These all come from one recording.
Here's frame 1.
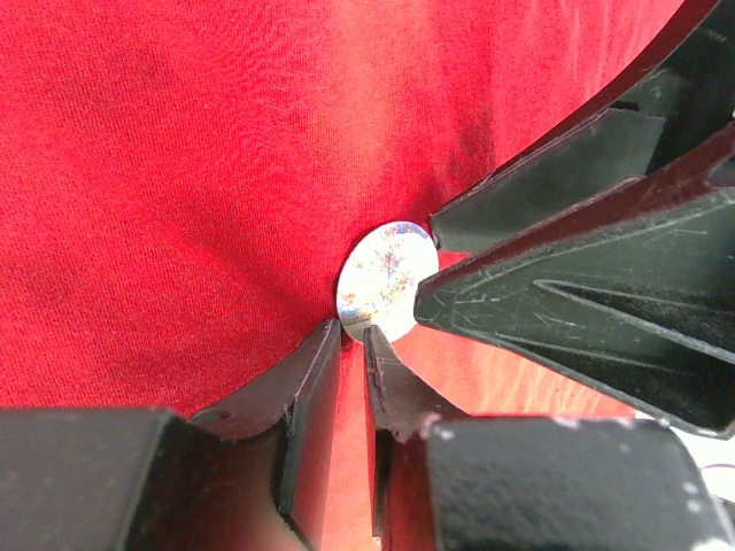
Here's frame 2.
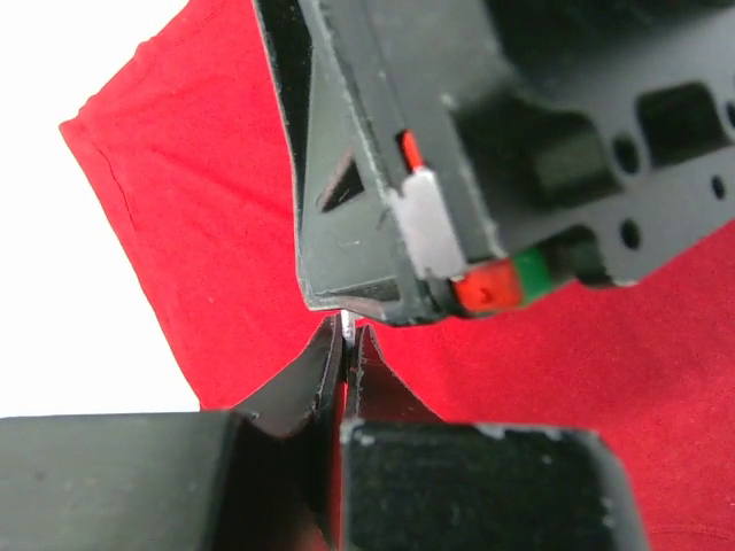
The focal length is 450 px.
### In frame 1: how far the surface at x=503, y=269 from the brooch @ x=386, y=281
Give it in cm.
4.7

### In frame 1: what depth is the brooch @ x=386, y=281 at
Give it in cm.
14.8

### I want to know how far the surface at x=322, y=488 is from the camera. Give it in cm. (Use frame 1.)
11.6

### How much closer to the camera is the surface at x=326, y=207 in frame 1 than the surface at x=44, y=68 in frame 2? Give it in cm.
34.2

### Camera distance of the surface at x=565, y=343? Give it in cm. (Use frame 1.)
11.9

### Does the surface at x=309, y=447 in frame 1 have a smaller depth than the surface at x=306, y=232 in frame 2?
Yes.

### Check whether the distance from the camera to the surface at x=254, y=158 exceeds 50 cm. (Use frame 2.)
No.

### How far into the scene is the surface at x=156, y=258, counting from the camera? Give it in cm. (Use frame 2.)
41.3

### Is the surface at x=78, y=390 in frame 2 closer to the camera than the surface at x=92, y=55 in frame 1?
No.

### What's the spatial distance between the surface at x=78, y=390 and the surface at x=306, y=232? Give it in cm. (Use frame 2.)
44.2

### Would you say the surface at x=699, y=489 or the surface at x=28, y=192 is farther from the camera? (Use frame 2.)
surface at x=28, y=192

